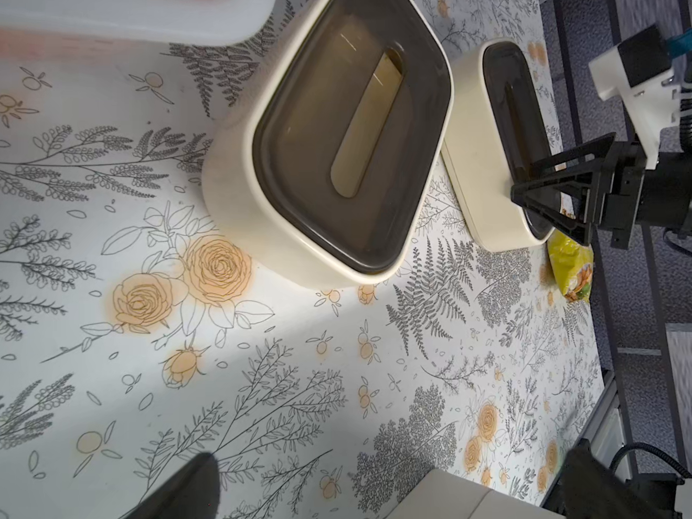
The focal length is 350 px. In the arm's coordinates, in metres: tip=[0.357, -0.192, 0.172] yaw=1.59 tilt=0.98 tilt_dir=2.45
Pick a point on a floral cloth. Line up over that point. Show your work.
Floral cloth: pixel (92, 345)
Spot straight below the gripper: (203, 404)
Error right in the image ≈ -0.053 m
Error up in the image ≈ 0.031 m
Image right, in the arm's axes = (cos(yaw), sin(yaw)) = (cos(1.59), sin(1.59)) = (-0.019, 1.000)
Image up, in the arm's axes = (-sin(yaw), cos(yaw)) = (-1.000, -0.019)
Move = error right × image right + error up × image up = -0.053 × (-0.019, 1.000) + 0.031 × (-1.000, -0.019) = (-0.030, -0.054) m
Goal = tip + move = (0.357, -0.192) + (-0.030, -0.054) = (0.327, -0.246) m
Length of the move = √((-0.030)² + (-0.054)²) = 0.062 m
Lined up already (within 0.02 m)? 0.062 ≥ 0.02, so no
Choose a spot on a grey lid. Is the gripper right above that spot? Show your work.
Grey lid: pixel (365, 82)
Spot straight below the gripper: (203, 404)
Error right in the image ≈ 0.054 m
Error up in the image ≈ 0.181 m
Image right, in the arm's axes = (cos(yaw), sin(yaw)) = (cos(1.59), sin(1.59)) = (-0.019, 1.000)
Image up, in the arm's axes = (-sin(yaw), cos(yaw)) = (-1.000, -0.019)
Move = error right × image right + error up × image up = 0.054 × (-0.019, 1.000) + 0.181 × (-1.000, -0.019) = (-0.182, 0.051) m
Goal = tip + move = (0.357, -0.192) + (-0.182, 0.051) = (0.175, -0.141) m
Length of the move = √((-0.182)² + 0.051²) = 0.189 m
Lined up (within 0.02 m)? 0.189 ≥ 0.02, so no
